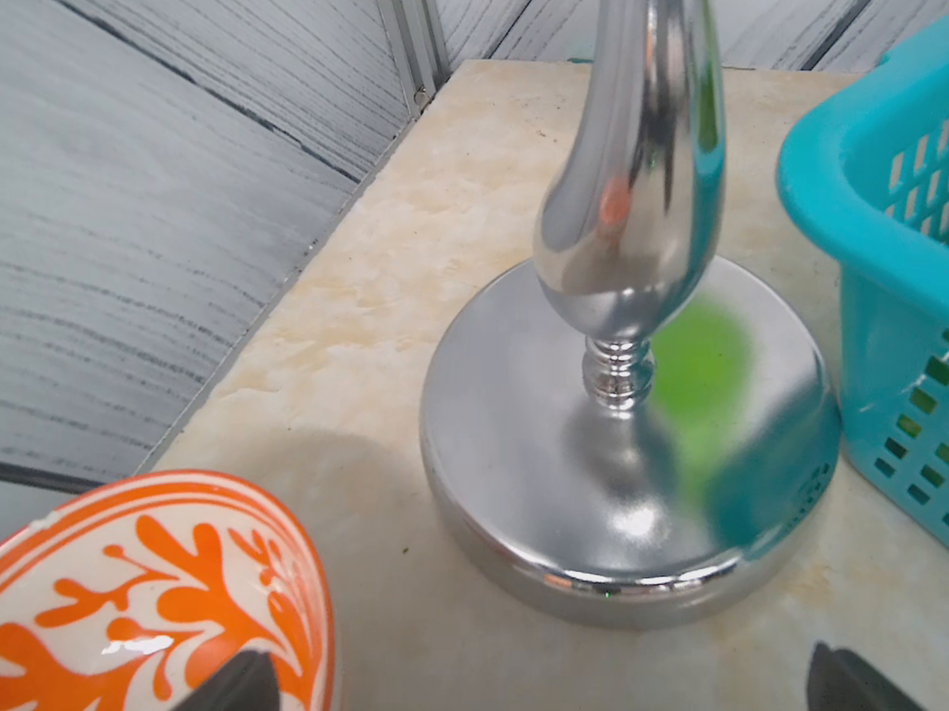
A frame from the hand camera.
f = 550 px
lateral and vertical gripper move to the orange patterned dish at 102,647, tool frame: left 116 millimeters; down 46 millimeters
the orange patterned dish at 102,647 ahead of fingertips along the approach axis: 39 millimeters
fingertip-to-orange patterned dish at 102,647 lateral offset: left 116 millimeters
